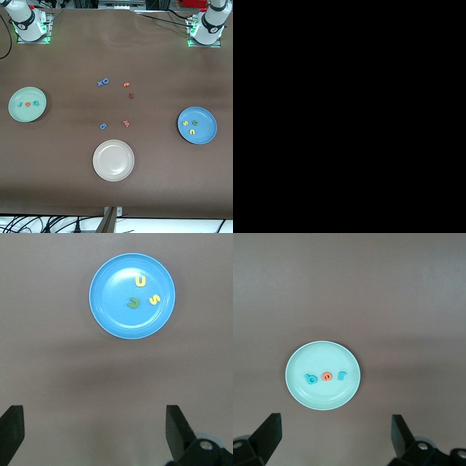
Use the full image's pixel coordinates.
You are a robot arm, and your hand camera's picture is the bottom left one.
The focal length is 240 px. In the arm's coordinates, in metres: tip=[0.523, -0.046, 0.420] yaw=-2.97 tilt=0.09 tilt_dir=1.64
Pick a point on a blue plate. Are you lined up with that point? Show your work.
Blue plate: at (116, 318)
Going straight down, the gripper lands at: (108, 313)
Offset right in the picture ≈ 0.019 m
Offset up in the picture ≈ -0.010 m
Picture right, in the arm's axes = (cos(yaw), sin(yaw)) = (cos(-2.97), sin(-2.97)) = (-0.985, -0.171)
Picture up, in the arm's axes = (-sin(yaw), cos(yaw)) = (0.171, -0.985)
Move = offset right · picture right + offset up · picture up = 0.019 · (-0.985, -0.171) + (-0.010) · (0.171, -0.985) = (-0.020, 0.007) m
New position = tip + move = (0.523, -0.046) + (-0.020, 0.007) = (0.503, -0.039) m
Distance to move = √((-0.020)² + 0.007²) = 0.021 m
Lined up (within 0.02 m)? 0.021 ≥ 0.02, so no
